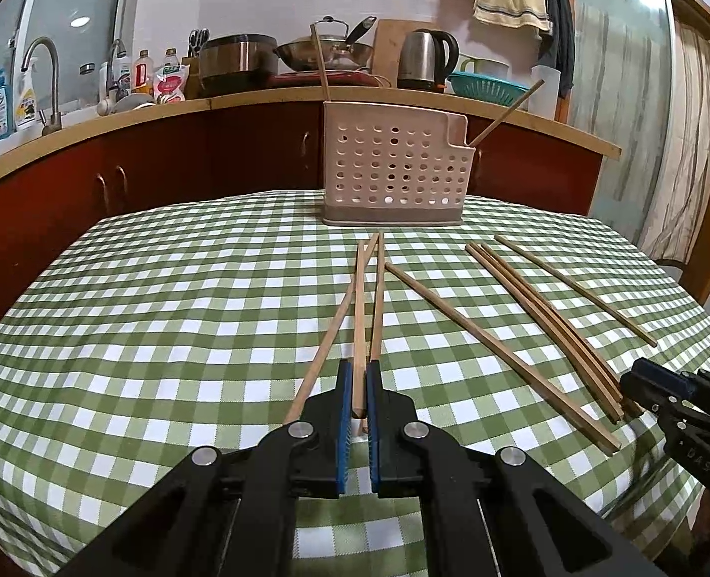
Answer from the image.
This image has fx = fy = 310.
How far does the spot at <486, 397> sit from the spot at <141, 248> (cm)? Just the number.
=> 37.9
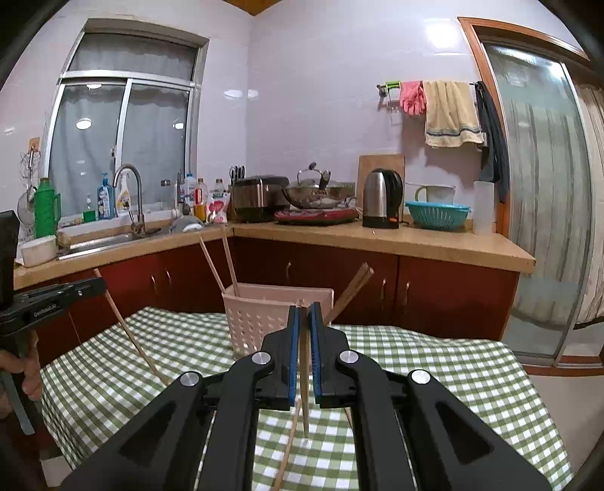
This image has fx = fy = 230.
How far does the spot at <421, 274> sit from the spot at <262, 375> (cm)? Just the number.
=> 62.2
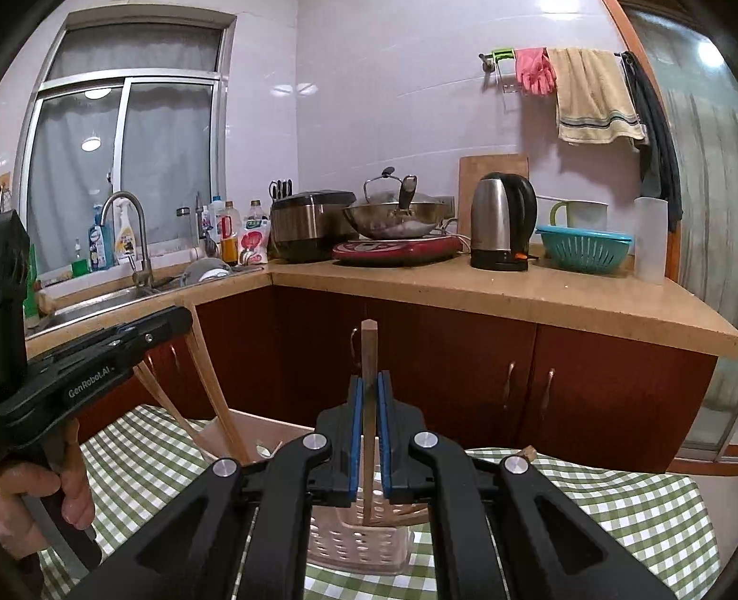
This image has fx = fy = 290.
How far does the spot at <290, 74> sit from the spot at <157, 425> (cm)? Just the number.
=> 186.6
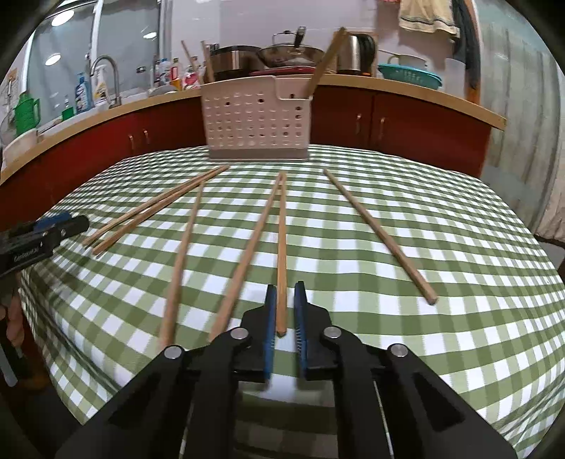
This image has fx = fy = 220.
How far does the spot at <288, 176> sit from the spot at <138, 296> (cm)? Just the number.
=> 23.4
